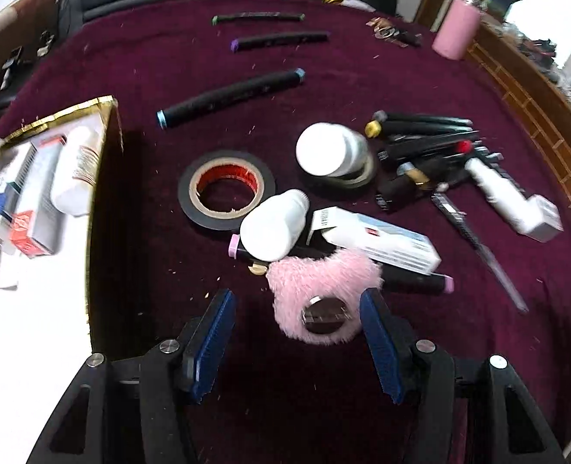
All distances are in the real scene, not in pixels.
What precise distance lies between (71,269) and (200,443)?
0.13 m

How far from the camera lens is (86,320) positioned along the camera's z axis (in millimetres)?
88

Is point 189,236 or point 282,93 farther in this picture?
point 282,93

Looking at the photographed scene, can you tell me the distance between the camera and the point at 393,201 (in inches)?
7.06

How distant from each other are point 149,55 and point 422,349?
15.09 inches

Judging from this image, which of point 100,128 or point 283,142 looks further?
point 283,142

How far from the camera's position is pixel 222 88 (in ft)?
0.67

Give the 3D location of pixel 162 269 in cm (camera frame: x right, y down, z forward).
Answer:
(-7.3, 2.2, 14.5)

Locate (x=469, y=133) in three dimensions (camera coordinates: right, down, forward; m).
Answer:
(0.196, -0.105, 0.221)

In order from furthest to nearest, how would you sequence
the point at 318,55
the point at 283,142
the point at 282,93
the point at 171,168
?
the point at 318,55 → the point at 282,93 → the point at 283,142 → the point at 171,168

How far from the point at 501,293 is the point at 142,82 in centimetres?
40.5

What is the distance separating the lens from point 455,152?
7.96 inches

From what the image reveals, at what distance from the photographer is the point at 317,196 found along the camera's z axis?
0.18 metres

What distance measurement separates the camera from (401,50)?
1.108ft

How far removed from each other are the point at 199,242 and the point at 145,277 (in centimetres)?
4.0

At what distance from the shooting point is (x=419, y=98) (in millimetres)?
271

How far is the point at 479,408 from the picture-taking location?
0.161ft

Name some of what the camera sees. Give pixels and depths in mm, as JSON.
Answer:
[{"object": "long white box", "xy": [380, 237], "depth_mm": 143}, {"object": "white bottle", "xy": [272, 227], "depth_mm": 124}, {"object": "round table", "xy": [337, 432], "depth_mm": 116}, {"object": "fluffy pink puff", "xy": [324, 285], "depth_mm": 125}, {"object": "gold-rimmed tray", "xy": [97, 211], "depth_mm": 120}]
